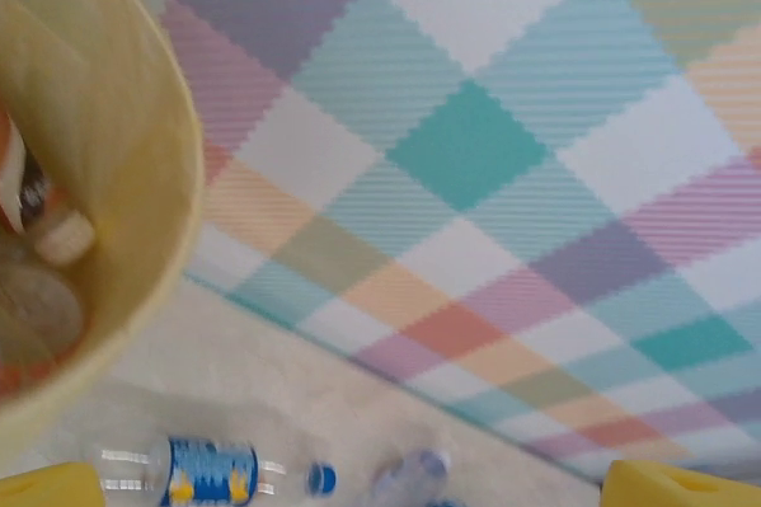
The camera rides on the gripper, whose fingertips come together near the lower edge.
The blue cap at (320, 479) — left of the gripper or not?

yes

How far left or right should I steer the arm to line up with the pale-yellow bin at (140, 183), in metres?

0.101 m to the left

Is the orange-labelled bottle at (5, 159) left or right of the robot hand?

left

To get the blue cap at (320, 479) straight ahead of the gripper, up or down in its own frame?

down

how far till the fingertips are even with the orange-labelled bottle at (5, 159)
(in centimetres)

18.7 cm

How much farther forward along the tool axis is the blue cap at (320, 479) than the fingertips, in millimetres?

287 mm

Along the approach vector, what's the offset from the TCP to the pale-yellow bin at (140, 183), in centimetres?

17.5 cm

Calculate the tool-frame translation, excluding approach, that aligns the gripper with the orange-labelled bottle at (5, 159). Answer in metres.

0.172 m to the left; 0.026 m up

